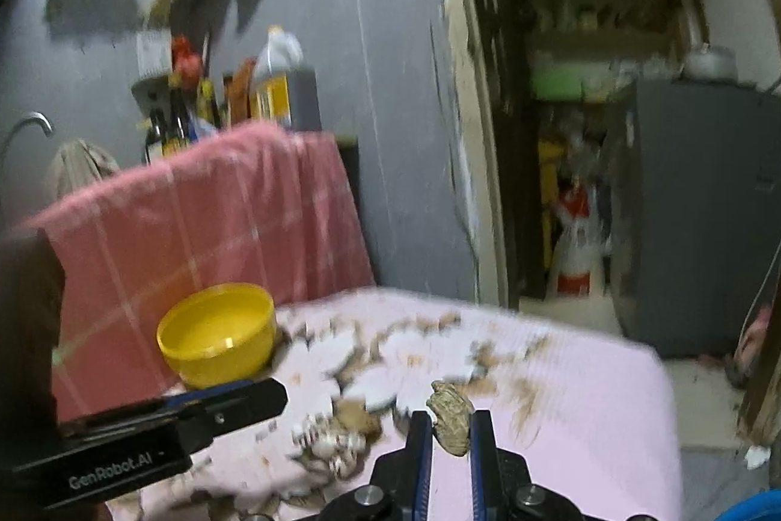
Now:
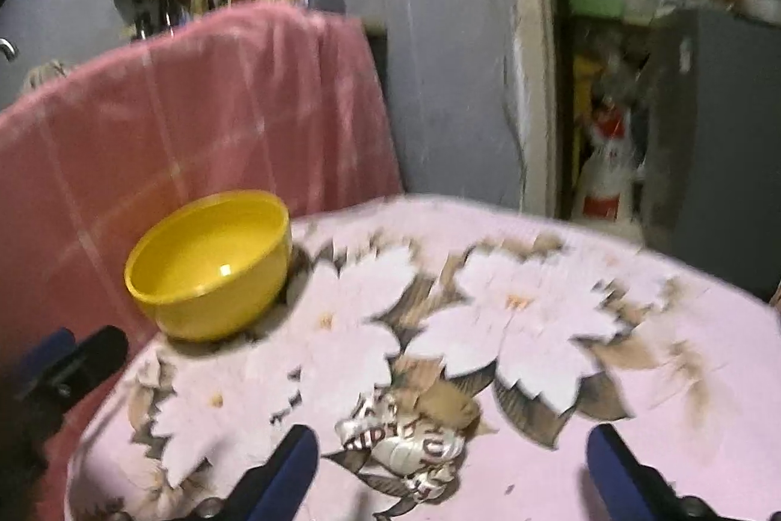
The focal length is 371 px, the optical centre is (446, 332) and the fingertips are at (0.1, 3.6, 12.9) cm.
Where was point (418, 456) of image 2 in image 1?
[333, 446]
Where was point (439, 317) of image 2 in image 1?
[366, 373]
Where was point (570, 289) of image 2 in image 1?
[451, 349]
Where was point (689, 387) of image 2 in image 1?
[522, 406]
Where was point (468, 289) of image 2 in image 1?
[385, 354]
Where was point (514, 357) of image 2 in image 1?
[406, 395]
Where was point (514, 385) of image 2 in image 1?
[405, 413]
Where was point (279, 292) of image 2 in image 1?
[267, 360]
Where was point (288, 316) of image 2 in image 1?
[271, 375]
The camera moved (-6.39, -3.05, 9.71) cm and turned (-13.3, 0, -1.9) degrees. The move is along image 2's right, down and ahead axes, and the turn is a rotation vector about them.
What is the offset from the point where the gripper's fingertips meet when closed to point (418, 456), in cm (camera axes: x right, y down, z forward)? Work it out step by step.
Match in image 1: (333, 446)
Lens distortion: small
Corrected for the turn = (333, 446) rotated by (13.3, 0, 1.9) degrees = (335, 353)
Shift in y = 353 - 456 = -103 px
Pixels from centre = 353 - 332 = 21 px
Depth = (focal length × move down - pixels from centre × move ahead) / shift = (371 × (-3.05) - 21 × 9.71) / (-103) = (-1131.55 - 203.91) / (-103) = -1335.46 / (-103) = 13.0 cm
Right of the camera ≈ -1.0 cm
Down from the camera ≈ 4.5 cm
Offset = (right, down, depth) - fingertips = (-1.0, 4.5, 13.0) - (0.1, 3.6, 12.9) = (-1.1, 0.9, 0.1) cm
Between the fingers? yes
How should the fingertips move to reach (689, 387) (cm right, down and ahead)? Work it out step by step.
Match in image 1: (522, 406)
Lens distortion: too large to triangulate
Estimated depth ≈ 14.1 cm
Right of the camera ≈ 11.1 cm
Down from the camera ≈ 2.5 cm
Offset = (right, down, depth) - fingertips = (11.1, 2.5, 14.1) - (0.1, 3.6, 12.9) = (11.0, -1.1, 1.2) cm
Between the fingers? no
